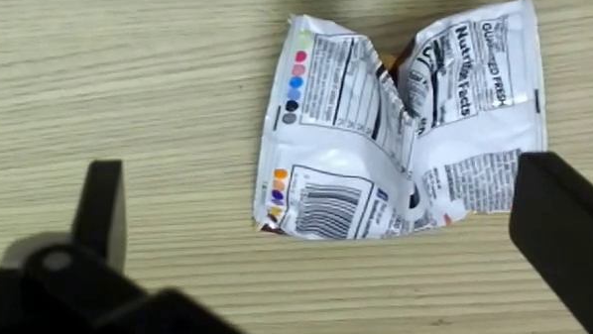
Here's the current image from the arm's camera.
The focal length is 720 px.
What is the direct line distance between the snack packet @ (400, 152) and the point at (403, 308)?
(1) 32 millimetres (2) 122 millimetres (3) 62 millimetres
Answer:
(2)
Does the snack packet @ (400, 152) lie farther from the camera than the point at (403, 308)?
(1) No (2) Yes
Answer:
(1)
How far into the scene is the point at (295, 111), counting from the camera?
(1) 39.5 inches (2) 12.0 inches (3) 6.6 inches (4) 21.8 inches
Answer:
(2)
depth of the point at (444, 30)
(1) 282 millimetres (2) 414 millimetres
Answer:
(1)
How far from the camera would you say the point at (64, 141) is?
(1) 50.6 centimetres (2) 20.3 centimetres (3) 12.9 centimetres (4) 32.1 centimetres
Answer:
(4)
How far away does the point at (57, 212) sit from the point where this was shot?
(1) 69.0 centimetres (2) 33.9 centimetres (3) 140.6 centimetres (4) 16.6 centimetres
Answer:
(2)
